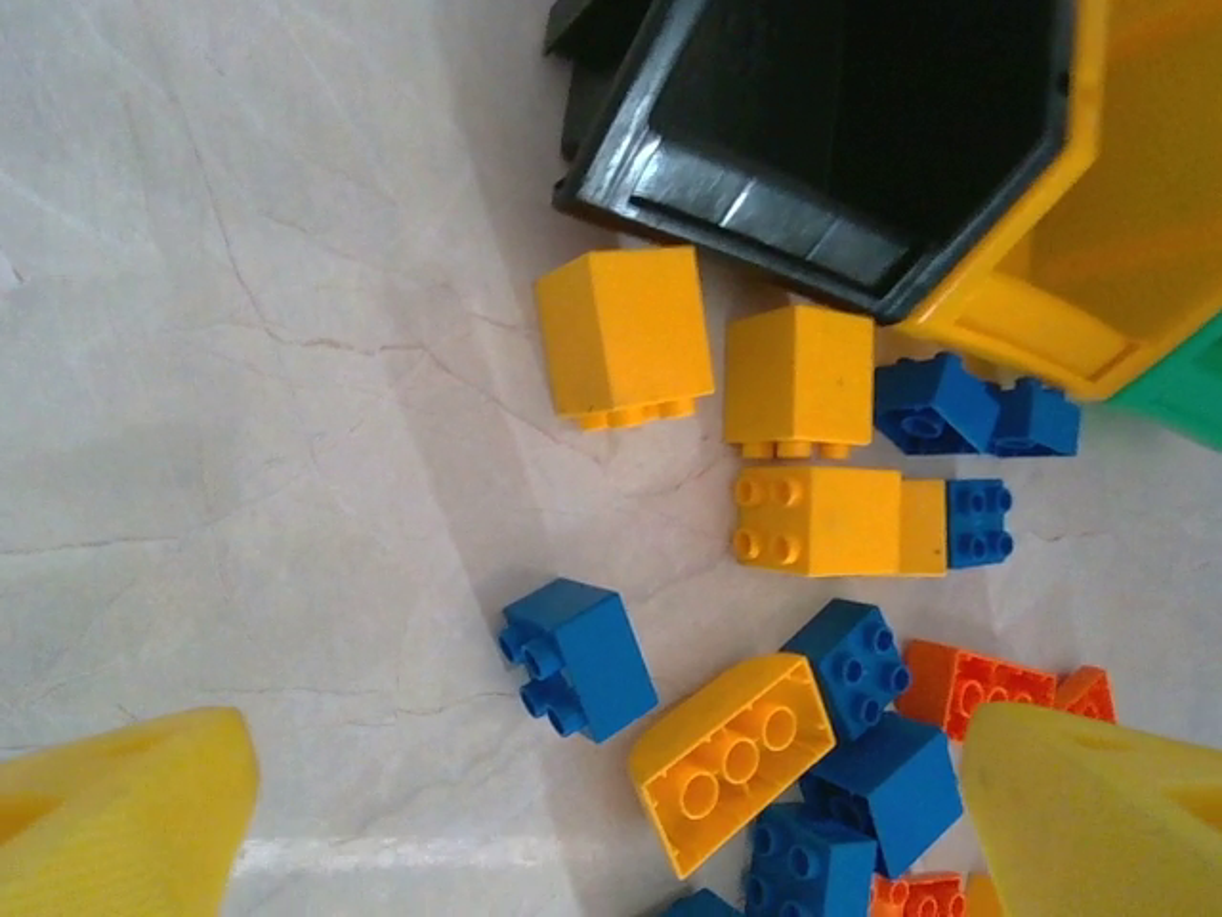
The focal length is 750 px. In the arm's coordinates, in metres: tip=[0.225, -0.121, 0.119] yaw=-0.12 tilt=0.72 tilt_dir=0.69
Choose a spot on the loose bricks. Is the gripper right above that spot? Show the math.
Loose bricks: pixel (737, 753)
Going straight down, the gripper lands at: (379, 623)
Error right in the picture ≈ 0.098 m
Error up in the picture ≈ -0.045 m
Picture right, in the arm's axes = (cos(yaw), sin(yaw)) = (cos(-0.12), sin(-0.12)) = (0.993, -0.120)
Picture up, in the arm's axes = (-sin(yaw), cos(yaw)) = (0.120, 0.993)
Move = error right × picture right + error up × picture up = 0.098 × (0.993, -0.120) + (-0.045) × (0.120, 0.993) = (0.092, -0.056) m
Goal = tip + move = (0.225, -0.121) + (0.092, -0.056) = (0.317, -0.177) m
Length of the move = √(0.092² + (-0.056)²) = 0.108 m
Lined up (within 0.02 m)? 0.108 ≥ 0.02, so no
